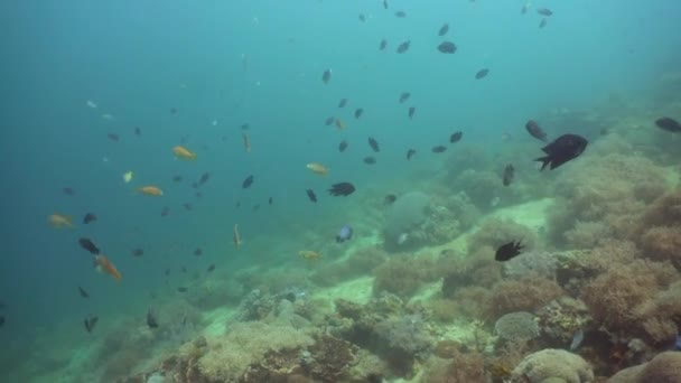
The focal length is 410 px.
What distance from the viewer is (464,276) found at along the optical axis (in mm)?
10508

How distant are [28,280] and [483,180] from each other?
58.3 meters

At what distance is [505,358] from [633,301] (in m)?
1.81

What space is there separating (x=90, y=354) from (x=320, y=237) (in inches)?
505

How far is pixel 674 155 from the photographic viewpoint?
16.5 m

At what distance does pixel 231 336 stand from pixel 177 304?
41.7 feet

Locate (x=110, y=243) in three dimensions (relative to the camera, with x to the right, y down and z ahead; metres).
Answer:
(-31.19, 7.06, 55.66)

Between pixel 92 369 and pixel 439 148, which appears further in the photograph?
pixel 92 369

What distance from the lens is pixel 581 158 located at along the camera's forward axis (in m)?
16.1

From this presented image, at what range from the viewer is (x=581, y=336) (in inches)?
213

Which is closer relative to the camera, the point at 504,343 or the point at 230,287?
the point at 504,343

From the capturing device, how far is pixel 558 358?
4551 mm

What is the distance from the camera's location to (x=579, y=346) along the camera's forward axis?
5480 mm

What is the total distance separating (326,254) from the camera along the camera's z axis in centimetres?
2050

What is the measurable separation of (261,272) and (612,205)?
16192mm

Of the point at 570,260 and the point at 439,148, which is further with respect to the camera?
the point at 439,148

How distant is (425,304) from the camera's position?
33.0 ft

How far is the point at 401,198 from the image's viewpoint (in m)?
17.8

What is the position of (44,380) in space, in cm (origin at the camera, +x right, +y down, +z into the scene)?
(-1387, 884, 1923)

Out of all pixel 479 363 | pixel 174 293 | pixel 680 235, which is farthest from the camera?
pixel 174 293

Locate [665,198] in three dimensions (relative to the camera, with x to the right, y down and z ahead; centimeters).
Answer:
(671, 15, 847)

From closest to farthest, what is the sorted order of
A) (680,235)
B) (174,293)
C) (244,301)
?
(680,235)
(244,301)
(174,293)

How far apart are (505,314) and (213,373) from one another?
5155 millimetres
